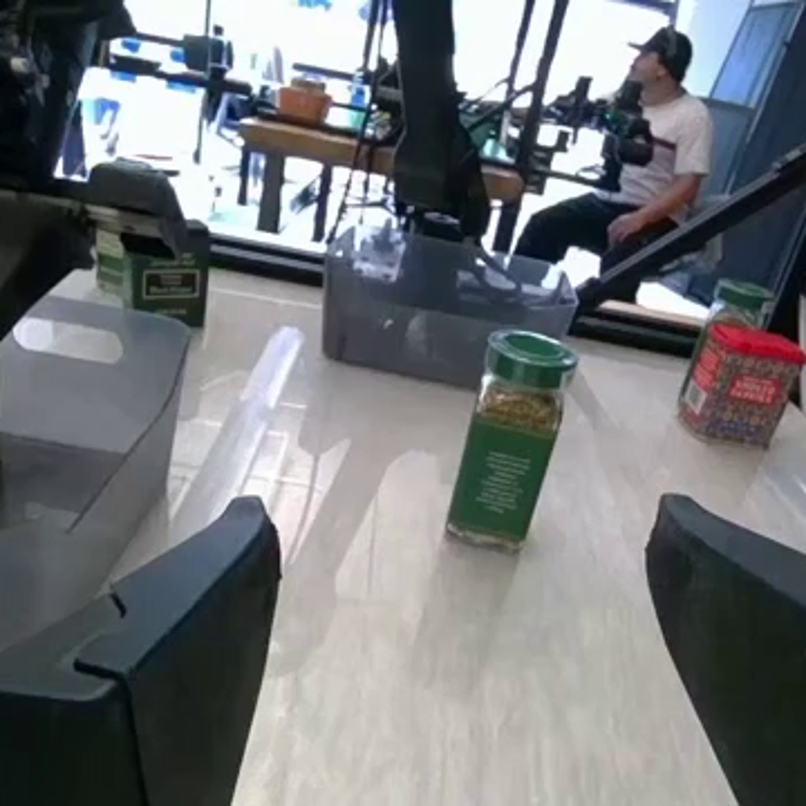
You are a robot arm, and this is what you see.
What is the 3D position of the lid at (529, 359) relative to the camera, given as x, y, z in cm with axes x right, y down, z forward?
(7.0, -2.8, 37.3)
